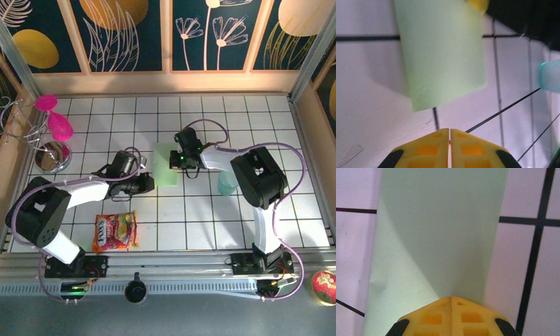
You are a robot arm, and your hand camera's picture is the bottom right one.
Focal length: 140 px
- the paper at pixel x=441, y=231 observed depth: 9.6 cm
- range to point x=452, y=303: 7.8 cm
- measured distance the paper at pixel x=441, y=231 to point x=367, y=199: 8.4 cm
